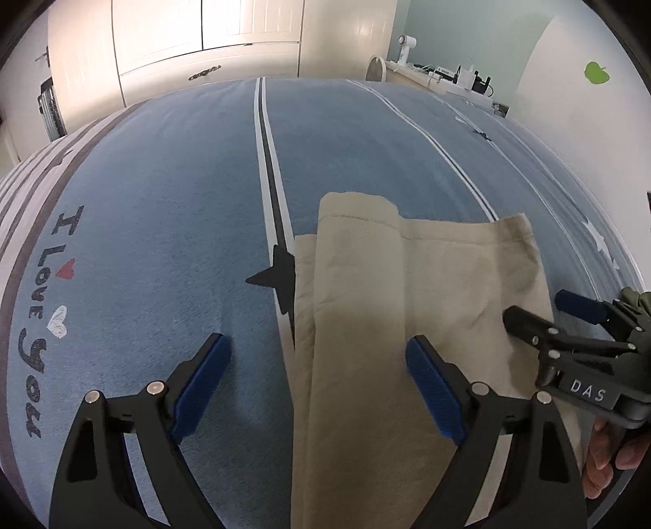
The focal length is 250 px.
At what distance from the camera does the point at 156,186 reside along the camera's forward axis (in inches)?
6.41

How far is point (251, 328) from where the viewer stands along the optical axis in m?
0.108

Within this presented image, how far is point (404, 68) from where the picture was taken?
62.6cm

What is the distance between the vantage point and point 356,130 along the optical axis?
23.0cm

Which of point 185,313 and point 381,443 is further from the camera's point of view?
point 185,313

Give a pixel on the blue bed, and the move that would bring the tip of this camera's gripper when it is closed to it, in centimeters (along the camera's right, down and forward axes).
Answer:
(163,204), offset (-11.1, -8.0, 2.1)

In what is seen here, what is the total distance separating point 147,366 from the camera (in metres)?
0.091

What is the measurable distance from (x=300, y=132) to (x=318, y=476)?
0.837 feet

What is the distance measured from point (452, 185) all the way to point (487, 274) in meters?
0.100

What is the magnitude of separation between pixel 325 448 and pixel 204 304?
0.085 meters

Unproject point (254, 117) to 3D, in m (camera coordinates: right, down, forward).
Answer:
(-0.071, -0.166, 0.236)

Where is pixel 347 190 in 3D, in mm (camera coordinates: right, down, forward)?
(20, -53, 168)

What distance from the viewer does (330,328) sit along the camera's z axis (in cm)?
9.6

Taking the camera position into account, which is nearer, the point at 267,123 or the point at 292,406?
the point at 292,406

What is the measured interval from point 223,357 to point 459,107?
0.572 m

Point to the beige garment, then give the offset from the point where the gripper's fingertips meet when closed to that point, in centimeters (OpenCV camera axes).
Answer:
(407, 325), offset (4.0, -0.8, -2.4)

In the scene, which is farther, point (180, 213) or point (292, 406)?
point (180, 213)

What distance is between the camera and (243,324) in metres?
0.109

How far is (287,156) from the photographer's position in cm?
19.0
